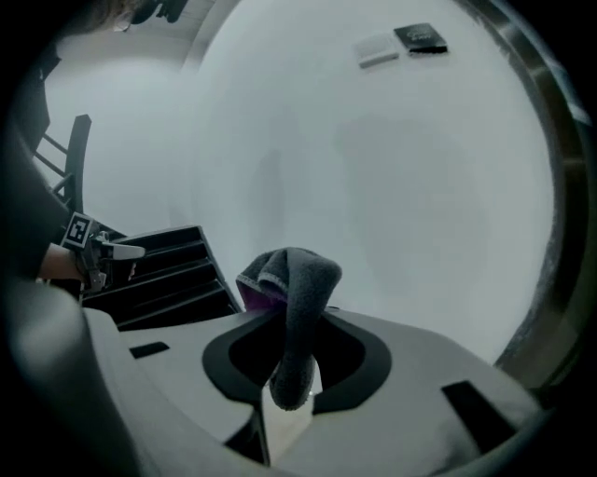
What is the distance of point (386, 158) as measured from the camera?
0.191m

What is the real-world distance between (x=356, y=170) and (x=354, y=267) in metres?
0.188

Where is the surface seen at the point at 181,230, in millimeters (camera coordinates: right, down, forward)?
(-1164, -25, 1140)

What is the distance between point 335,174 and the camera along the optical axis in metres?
0.259

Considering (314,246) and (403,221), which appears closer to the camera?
(403,221)

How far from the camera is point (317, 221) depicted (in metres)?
0.310

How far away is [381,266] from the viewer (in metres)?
0.232

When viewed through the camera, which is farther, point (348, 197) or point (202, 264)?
point (202, 264)

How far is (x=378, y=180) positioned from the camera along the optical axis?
8.20 inches

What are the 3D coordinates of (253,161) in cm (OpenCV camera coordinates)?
(-16.0, -24.4, 43.7)

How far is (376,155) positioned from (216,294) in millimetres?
1181

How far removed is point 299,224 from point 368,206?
17.1cm

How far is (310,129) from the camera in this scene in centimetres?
27.2

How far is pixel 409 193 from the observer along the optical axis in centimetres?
18.0

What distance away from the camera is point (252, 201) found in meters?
0.481

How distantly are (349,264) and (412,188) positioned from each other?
0.180 meters

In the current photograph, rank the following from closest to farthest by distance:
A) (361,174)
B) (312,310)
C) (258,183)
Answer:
(312,310), (361,174), (258,183)

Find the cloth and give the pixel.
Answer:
(297,279)
